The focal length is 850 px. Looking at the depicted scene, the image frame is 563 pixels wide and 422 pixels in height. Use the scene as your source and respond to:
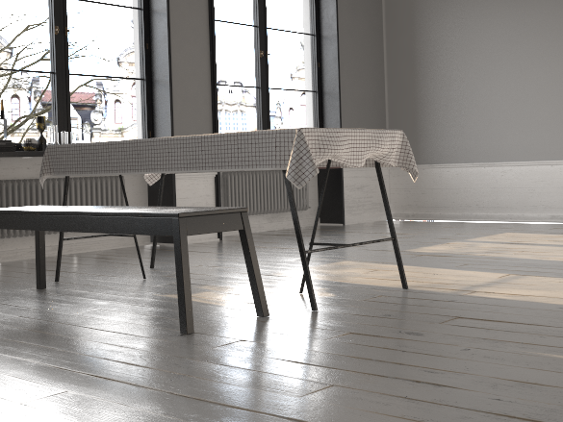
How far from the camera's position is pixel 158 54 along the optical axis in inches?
277

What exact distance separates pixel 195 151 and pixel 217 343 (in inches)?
48.7

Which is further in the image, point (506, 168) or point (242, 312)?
point (506, 168)

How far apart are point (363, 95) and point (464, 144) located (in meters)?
1.19

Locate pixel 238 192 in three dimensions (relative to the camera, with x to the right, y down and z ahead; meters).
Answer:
(-0.40, -0.17, 7.94)

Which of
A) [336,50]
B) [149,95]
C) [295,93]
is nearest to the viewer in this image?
[149,95]

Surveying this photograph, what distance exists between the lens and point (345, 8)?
8.83 metres

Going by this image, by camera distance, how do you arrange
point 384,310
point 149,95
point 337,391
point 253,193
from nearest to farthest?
point 337,391 < point 384,310 < point 149,95 < point 253,193

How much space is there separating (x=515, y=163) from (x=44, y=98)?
36.4 meters

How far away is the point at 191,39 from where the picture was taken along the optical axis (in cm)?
719

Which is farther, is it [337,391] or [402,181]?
[402,181]

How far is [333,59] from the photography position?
8.71m

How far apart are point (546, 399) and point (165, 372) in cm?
112

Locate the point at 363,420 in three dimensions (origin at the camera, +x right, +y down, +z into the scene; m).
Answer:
(0.20, 0.50, 2.08)

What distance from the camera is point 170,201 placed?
7.03 m

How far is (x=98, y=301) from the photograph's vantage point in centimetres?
413

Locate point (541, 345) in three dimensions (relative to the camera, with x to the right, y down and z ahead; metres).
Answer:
(0.86, 0.45, 2.85)

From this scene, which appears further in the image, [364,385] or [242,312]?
[242,312]

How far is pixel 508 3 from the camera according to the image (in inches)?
330

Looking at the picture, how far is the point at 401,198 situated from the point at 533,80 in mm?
1938

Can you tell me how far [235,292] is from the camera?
4.27m

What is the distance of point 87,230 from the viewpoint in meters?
3.66

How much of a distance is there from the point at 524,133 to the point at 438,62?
123cm
